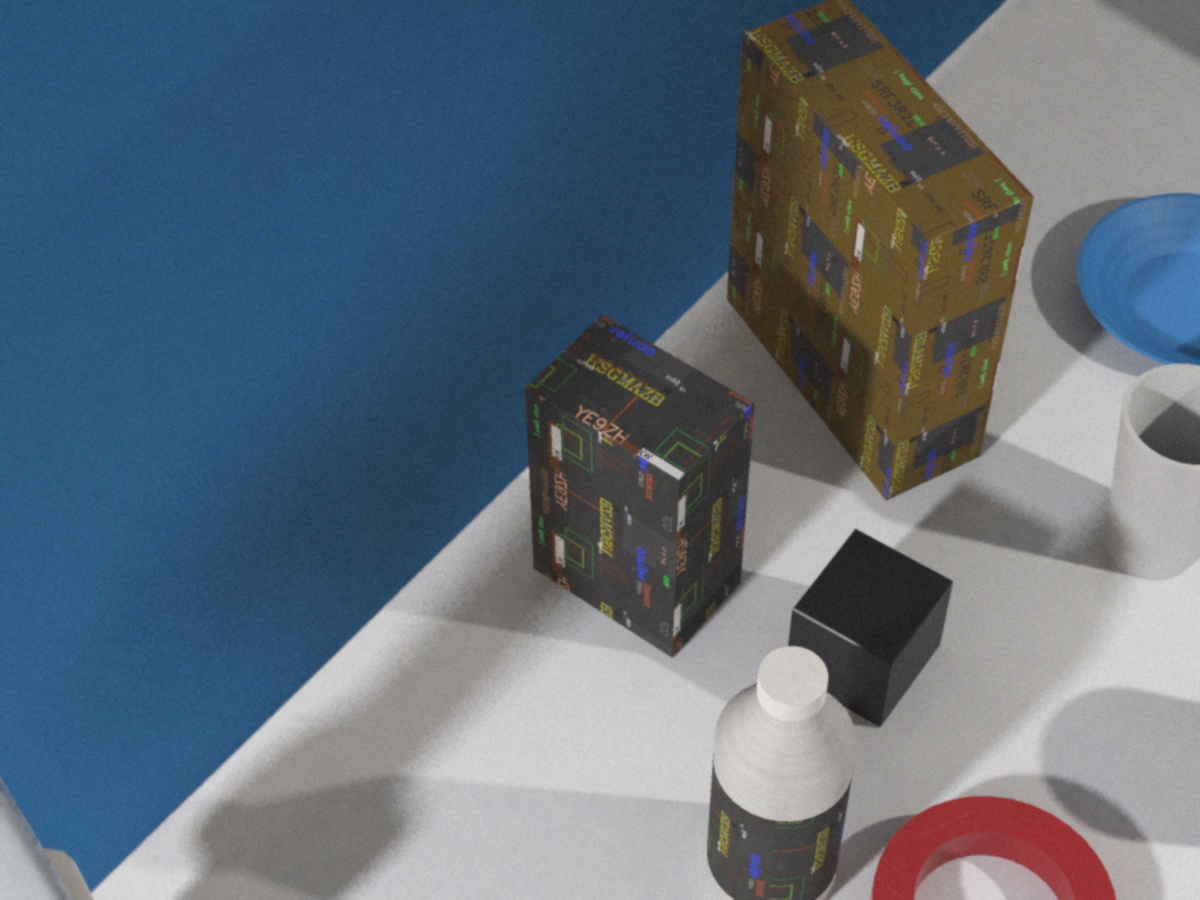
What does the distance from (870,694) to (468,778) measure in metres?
0.207

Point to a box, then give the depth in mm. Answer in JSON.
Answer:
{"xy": [871, 623], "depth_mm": 1130}

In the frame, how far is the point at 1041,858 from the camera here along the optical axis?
109.8 cm

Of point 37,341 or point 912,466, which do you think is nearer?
point 912,466

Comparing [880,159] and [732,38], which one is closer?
[880,159]

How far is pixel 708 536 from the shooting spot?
1.139 meters

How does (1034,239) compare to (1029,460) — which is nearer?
(1029,460)

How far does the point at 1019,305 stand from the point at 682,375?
31.5 cm

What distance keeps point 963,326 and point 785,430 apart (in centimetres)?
15.6

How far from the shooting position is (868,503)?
4.104 ft

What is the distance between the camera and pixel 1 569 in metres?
2.046

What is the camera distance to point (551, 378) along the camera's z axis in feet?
3.632

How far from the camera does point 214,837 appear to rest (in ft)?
3.694

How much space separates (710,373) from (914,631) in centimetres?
24.4

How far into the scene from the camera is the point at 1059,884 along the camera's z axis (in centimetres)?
109.5

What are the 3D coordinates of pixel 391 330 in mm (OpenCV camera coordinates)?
(-203, -117, 2219)

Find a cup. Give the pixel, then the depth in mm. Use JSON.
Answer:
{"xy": [1154, 482], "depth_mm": 1146}

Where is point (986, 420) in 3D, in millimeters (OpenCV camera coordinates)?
(211, -16, 1243)

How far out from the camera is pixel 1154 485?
3.765 feet
